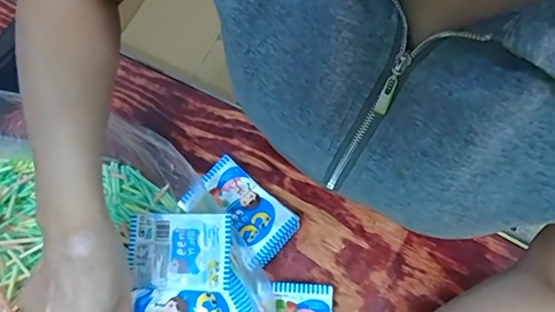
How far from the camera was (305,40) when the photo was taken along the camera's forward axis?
0.820ft

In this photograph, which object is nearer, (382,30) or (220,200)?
(382,30)

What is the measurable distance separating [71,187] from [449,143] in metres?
0.270

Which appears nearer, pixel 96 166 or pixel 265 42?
pixel 265 42

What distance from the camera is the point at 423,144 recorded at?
0.243m

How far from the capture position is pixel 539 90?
19.8 cm

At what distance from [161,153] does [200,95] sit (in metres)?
0.121

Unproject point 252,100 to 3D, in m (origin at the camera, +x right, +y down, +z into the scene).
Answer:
(-0.017, -0.037, 0.301)

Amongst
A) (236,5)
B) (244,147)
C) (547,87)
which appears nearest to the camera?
(547,87)

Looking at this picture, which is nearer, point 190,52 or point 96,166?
point 96,166

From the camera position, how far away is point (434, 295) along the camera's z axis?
442 mm

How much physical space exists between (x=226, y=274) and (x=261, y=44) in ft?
0.690

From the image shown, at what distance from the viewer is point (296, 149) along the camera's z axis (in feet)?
1.006

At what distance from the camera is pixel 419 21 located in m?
0.221

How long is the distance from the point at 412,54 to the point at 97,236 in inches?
10.20

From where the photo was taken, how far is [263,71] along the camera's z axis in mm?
278

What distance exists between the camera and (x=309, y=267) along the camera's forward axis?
0.460 meters

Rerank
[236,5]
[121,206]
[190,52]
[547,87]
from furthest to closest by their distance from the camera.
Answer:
[190,52]
[121,206]
[236,5]
[547,87]

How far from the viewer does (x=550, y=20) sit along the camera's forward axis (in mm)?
169

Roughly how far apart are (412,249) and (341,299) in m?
0.089

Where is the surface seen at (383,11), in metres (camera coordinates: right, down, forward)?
(0.053, -0.072, 0.225)

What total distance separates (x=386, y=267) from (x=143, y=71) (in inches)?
14.39

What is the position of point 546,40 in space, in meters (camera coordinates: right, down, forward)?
(0.103, -0.044, 0.173)
